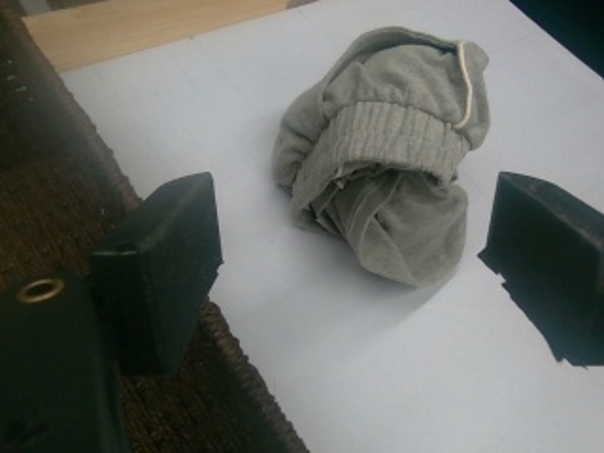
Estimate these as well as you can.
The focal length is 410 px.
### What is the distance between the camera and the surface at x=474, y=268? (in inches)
12.1 inches

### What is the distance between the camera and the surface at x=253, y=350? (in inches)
10.0 inches

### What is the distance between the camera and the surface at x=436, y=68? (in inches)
9.6 inches

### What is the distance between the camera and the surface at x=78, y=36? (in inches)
14.8 inches

